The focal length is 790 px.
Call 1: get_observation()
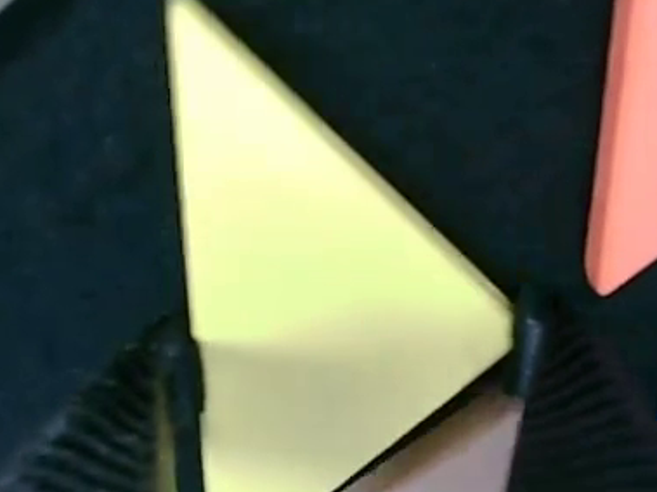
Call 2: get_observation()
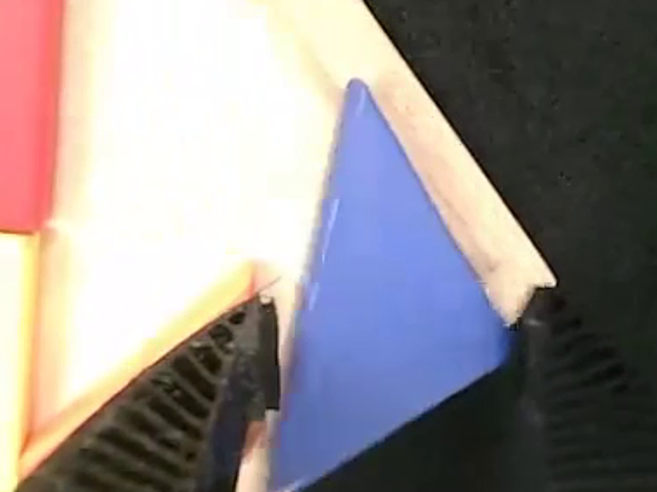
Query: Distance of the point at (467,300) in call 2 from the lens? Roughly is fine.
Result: 5 inches
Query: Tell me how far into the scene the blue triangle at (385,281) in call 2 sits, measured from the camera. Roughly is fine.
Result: 5 inches
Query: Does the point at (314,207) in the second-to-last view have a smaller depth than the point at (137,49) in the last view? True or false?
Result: True
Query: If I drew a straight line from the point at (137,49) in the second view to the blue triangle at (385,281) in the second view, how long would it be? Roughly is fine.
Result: 2 inches
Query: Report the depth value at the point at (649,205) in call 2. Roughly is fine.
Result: 6 inches
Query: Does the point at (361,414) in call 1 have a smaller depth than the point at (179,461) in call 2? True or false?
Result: False
